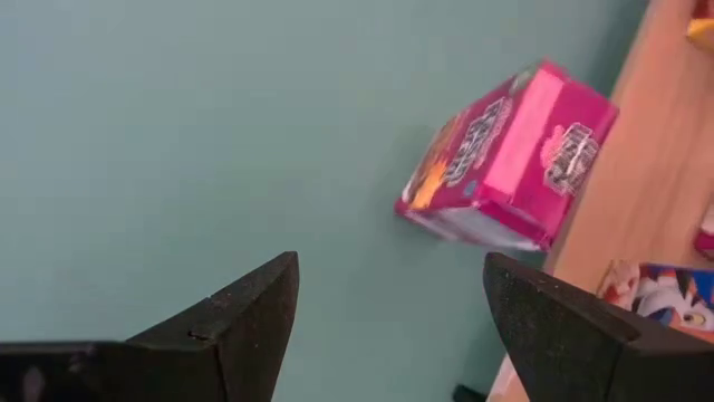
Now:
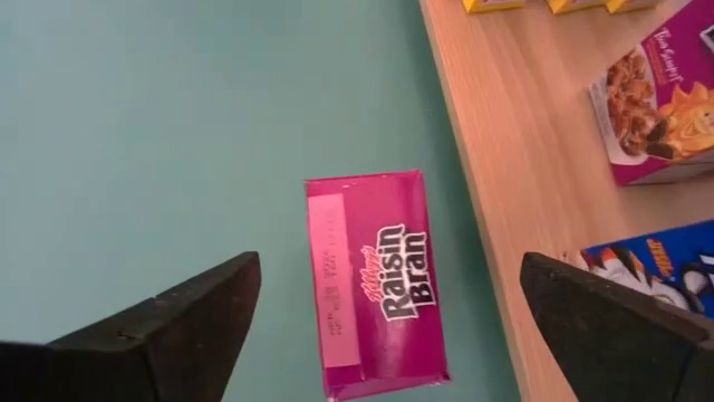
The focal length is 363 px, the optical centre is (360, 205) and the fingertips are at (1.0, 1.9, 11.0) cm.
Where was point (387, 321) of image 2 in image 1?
[543, 184]
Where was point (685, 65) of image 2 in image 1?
out of view
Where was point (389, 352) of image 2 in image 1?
[534, 201]
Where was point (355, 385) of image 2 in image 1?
[501, 204]
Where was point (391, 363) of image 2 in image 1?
[529, 208]
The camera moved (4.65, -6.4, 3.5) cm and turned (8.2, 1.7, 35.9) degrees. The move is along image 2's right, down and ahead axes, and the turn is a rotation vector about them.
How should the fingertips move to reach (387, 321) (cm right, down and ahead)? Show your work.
In image 1: (543, 184)
Lens distortion: small
Without the rotation = (543, 184) rotated by (-8.2, -1.7, -35.9) degrees = (497, 136)
Parallax in y = 136 - 321 = -185 px
Pixels from centre = 136 - 205 = -69 px
Depth = (focal length * move down - pixels from centre * move ahead) / parallax = (363 * (-6.4) - (-69) * 3.5) / (-185) = (-2323.2 - (-241.5)) / (-185) = -2081.7 / (-185) = 11.3 cm
Right of the camera = (x - centre x) * depth / focal length = (387 - 360) * 11.3 / 363 = 0.8 cm
Down from the camera = (y - centre y) * depth / focal length = (321 - 205) * 11.3 / 363 = 3.6 cm
From the fingertips = (right, down, depth) - fingertips = (0.8, 3.6, 11.3) - (1.0, 1.9, 11.0) = (-0.2, 1.7, 0.3) cm
If I closed now, would that point be between the fingertips? maybe
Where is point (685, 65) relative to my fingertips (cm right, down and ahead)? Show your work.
In image 1: out of view, so can't triangulate
Estimated depth ~ 17.6 cm
Right of the camera ~ 16.0 cm
Down from the camera ~ -6.9 cm
From the fingertips = (right, down, depth) - fingertips = (16.0, -6.9, 17.6) - (1.0, 1.9, 11.0) = (15.0, -8.8, 6.6) cm
If I closed now, would that point be between the fingertips? no
